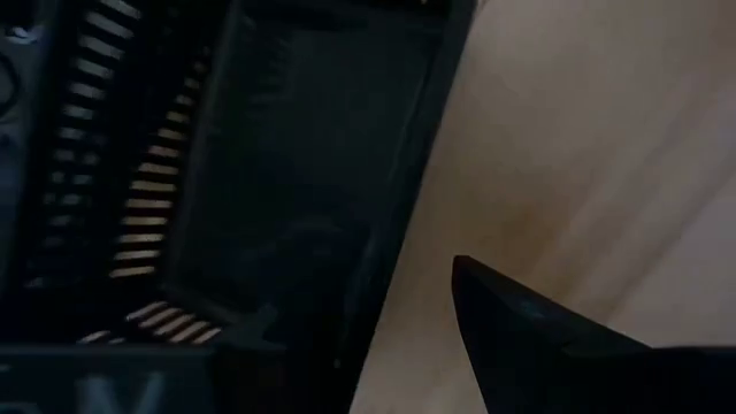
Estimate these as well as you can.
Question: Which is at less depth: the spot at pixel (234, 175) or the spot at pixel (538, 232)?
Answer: The spot at pixel (538, 232).

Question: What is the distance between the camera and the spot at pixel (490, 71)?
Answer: 0.117 metres.

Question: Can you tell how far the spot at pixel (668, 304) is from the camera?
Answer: 0.102 metres.

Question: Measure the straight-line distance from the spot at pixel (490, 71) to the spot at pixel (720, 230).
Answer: 0.076 metres.

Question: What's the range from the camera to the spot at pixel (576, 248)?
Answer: 0.109 metres.

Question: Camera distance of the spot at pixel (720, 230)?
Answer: 0.099 metres.

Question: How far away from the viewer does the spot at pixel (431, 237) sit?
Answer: 0.123 metres.

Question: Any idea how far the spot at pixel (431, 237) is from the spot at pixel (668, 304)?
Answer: 0.068 metres.

